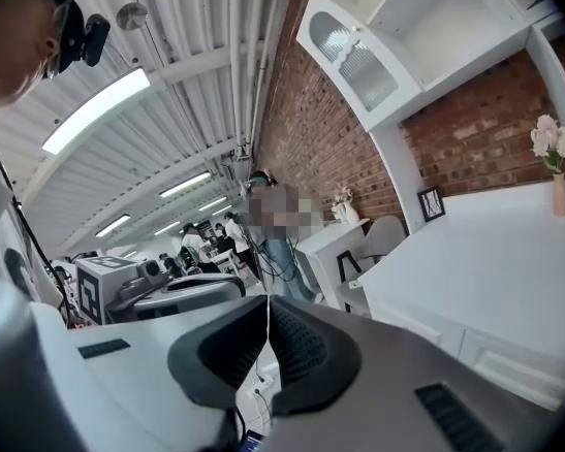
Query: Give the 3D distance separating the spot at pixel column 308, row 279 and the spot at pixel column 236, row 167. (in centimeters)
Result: 301.4 centimeters
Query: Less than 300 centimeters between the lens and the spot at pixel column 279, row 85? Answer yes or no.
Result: yes
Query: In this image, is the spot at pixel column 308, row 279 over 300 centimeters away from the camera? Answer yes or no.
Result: no
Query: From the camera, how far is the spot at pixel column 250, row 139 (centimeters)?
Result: 252.9 centimeters
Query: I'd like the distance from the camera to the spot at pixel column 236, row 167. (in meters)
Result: 3.556 meters
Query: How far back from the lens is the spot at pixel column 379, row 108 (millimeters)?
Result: 463 millimeters
